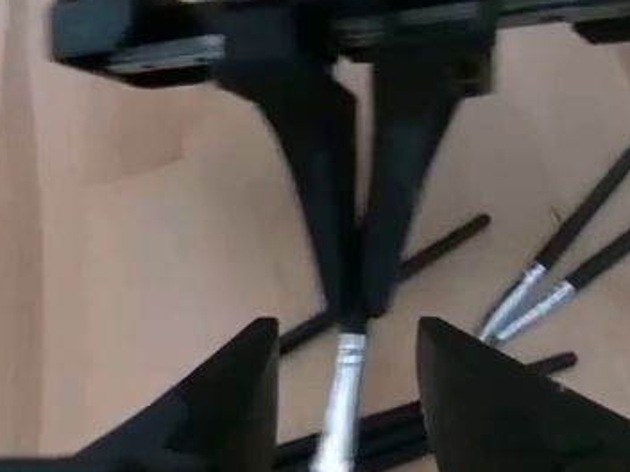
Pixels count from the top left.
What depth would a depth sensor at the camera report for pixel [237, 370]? ~8.1cm
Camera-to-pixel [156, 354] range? ~21.1cm
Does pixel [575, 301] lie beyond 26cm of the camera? No
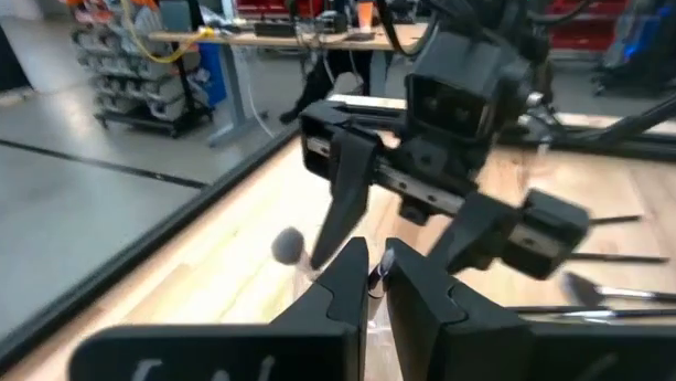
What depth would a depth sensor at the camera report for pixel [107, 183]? ~236.5cm
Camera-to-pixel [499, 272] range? ~35.8cm
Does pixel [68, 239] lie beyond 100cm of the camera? Yes
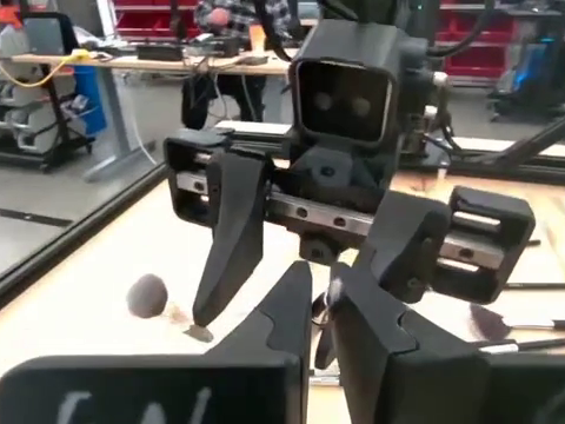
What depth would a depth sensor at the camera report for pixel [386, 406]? ~6.1cm
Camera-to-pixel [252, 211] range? ~17.6cm
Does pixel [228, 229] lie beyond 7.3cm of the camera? Yes
